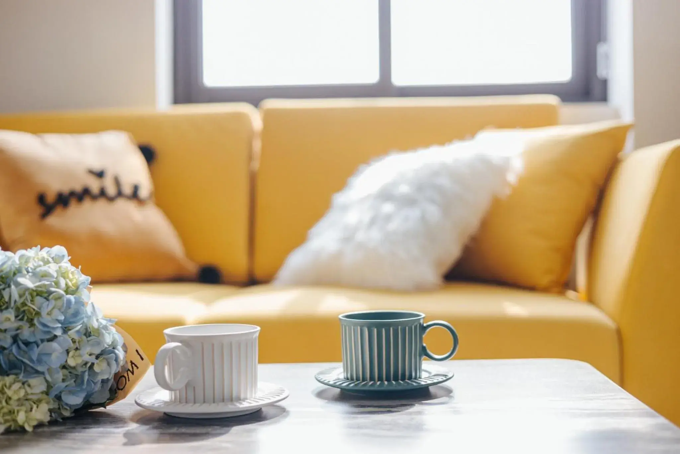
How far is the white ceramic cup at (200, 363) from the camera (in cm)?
74.4
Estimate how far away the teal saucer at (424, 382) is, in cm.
81.7
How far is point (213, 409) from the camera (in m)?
0.738
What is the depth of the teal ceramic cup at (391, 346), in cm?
81.9
